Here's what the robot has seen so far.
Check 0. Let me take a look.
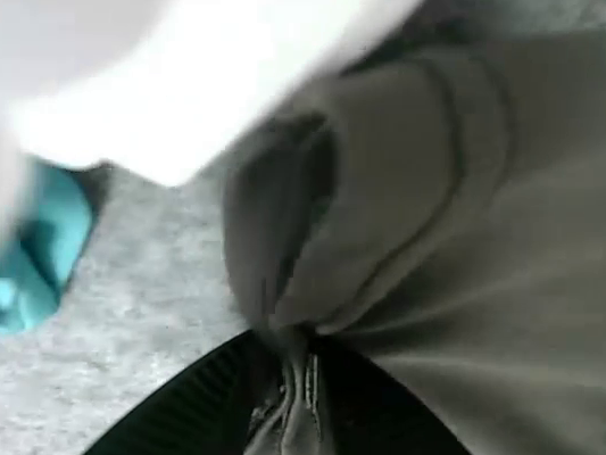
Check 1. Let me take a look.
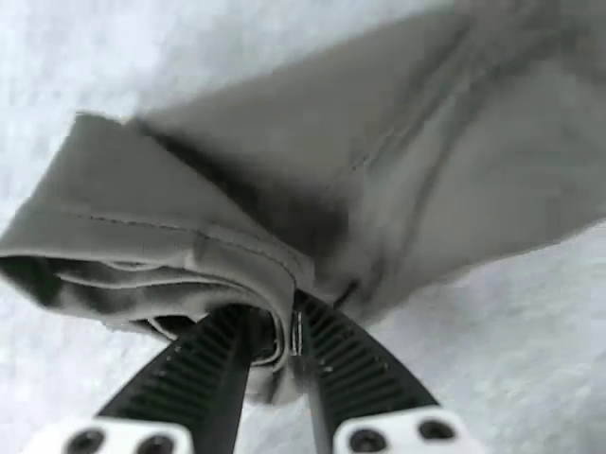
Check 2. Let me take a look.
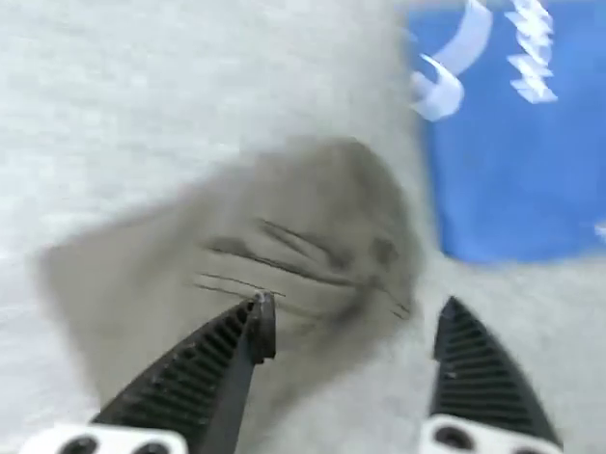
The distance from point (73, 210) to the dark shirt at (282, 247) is 10.8 centimetres.
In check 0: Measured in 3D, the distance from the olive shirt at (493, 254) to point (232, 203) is 4.5 centimetres.
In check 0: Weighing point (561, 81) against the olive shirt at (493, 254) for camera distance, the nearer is point (561, 81).
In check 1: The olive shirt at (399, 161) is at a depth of 19.0 centimetres.
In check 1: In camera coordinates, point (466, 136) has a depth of 18.5 centimetres.
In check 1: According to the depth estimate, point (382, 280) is 20.7 centimetres from the camera.
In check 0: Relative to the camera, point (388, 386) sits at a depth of 9.8 centimetres.
